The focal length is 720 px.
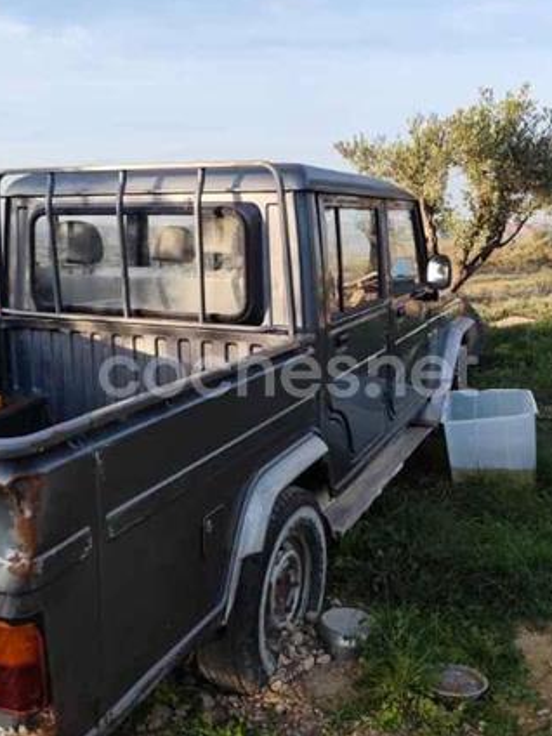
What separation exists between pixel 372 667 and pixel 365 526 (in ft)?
4.56

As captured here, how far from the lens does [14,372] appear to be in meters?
4.18

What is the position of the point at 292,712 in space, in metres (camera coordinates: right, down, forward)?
(0.07, 1.41, 2.94)

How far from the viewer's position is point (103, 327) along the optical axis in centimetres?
390

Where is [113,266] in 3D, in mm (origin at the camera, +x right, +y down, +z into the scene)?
(-893, -559, 3976)

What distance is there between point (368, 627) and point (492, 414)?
294 cm

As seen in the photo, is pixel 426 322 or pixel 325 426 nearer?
pixel 325 426

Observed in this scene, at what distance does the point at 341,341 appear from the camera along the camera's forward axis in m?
3.76

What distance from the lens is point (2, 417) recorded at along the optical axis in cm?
361

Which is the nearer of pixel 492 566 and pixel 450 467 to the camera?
pixel 492 566

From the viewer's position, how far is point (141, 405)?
2.23m

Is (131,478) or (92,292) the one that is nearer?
(131,478)

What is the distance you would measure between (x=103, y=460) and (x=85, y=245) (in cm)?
234

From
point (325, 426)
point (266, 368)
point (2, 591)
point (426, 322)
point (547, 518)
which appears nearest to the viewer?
point (2, 591)

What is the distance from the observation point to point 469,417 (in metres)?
5.89

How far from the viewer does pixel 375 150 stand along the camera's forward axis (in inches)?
489

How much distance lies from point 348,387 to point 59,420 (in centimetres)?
161

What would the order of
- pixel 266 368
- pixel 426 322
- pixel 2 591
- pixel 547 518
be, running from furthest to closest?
pixel 426 322, pixel 547 518, pixel 266 368, pixel 2 591

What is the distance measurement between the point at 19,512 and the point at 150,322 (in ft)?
6.81

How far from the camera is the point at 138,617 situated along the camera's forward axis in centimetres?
218

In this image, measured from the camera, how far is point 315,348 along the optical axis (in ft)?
11.3

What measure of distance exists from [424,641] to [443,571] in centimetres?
68

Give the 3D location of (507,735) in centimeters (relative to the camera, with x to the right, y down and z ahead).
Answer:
(90, 143, 278)
